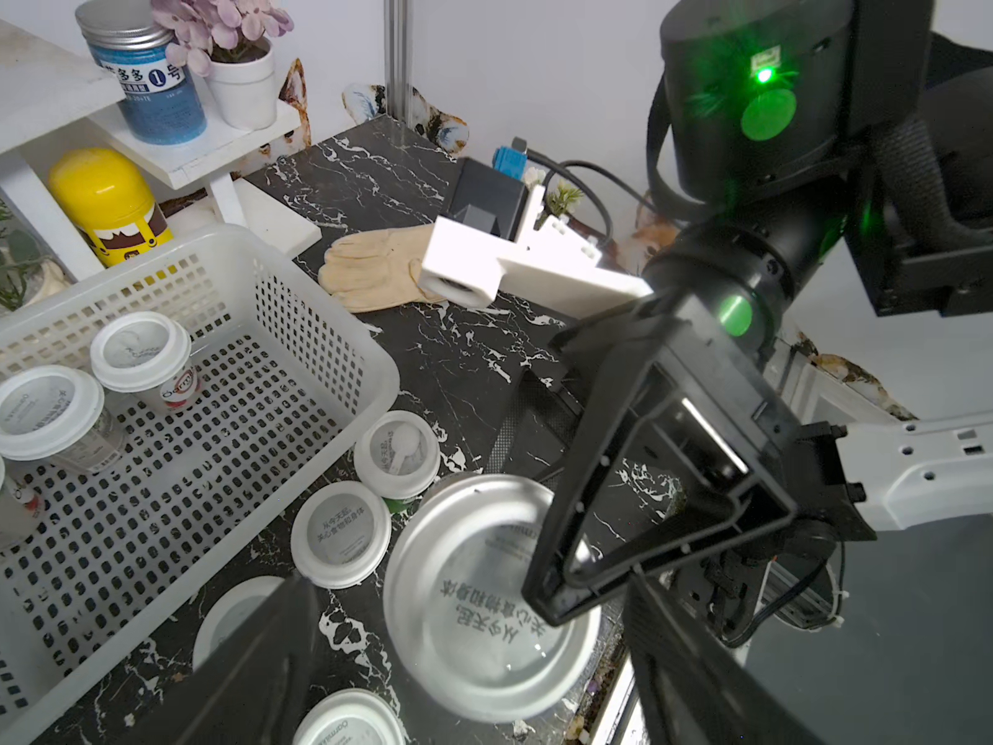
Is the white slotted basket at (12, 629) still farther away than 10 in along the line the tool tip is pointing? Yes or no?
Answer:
no
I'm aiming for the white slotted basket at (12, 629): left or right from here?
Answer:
left
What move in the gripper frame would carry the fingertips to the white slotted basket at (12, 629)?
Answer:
left: 13.1 in / down: 8.2 in / forward: 4.9 in
